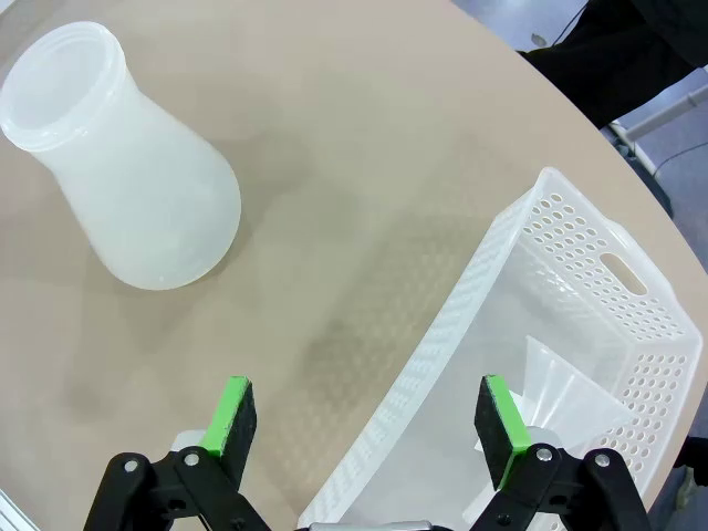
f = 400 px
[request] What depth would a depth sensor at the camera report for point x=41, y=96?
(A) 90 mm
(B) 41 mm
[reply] (A) 90 mm
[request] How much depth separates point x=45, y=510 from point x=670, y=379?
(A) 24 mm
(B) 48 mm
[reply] (B) 48 mm
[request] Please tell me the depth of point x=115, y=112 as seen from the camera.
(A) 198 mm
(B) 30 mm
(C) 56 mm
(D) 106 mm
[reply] (D) 106 mm
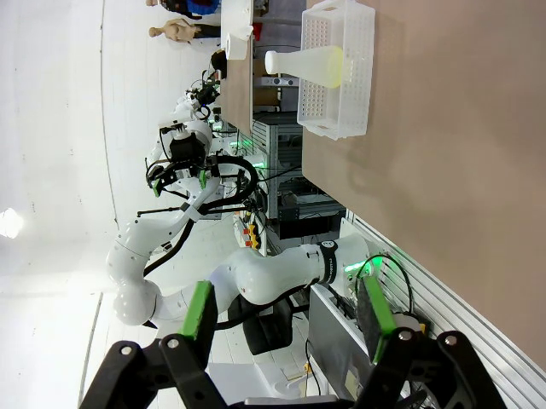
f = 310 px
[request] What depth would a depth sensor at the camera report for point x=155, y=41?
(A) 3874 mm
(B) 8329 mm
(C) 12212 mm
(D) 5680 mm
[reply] (A) 3874 mm
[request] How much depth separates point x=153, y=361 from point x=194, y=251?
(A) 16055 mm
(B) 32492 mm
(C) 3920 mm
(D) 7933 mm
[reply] (C) 3920 mm
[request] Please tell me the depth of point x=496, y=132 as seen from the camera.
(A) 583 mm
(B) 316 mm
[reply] (B) 316 mm
